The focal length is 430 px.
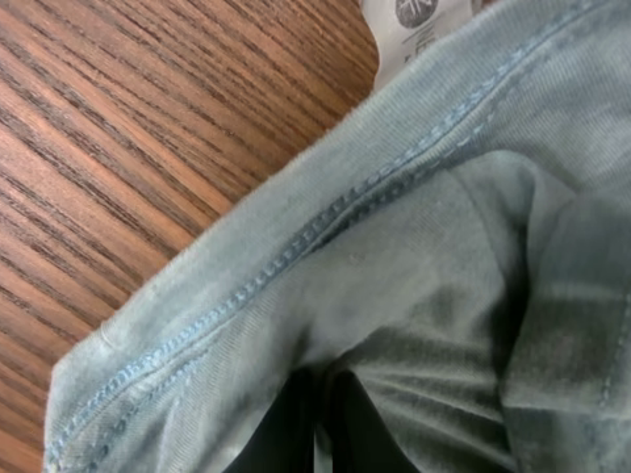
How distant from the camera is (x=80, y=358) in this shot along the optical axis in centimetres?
9.1

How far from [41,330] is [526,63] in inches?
4.18

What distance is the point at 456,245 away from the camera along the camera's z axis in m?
0.082

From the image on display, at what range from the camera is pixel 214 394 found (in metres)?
0.093

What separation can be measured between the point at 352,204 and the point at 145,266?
0.139 ft

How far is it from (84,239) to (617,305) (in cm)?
10.8

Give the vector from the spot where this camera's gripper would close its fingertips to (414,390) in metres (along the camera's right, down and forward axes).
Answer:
(0.021, 0.001, 0.000)

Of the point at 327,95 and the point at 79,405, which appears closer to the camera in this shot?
the point at 327,95

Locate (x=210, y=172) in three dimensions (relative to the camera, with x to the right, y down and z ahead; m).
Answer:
(-0.019, -0.012, 0.078)

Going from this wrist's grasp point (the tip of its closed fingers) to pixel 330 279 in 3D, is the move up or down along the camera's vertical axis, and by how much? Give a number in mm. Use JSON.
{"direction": "up", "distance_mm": 25}

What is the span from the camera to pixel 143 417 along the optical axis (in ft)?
0.315

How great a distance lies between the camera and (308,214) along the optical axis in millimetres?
80

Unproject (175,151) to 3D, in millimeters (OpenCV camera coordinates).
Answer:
(-25, -15, 76)

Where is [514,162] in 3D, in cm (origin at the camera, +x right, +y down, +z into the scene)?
(3.7, -1.4, 7.7)

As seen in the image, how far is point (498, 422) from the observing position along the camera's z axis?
0.098 m

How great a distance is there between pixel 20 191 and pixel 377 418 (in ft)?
0.245

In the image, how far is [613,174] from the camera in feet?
0.258

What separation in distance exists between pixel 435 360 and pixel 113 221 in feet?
0.235

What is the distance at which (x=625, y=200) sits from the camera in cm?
8.0

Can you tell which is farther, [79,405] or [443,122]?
[79,405]

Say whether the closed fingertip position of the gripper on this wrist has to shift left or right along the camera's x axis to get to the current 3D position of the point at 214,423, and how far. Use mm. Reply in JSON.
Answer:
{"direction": "left", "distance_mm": 24}

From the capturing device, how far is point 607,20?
68 mm

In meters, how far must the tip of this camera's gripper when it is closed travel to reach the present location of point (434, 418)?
0.028

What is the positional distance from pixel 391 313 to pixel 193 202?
4.5cm
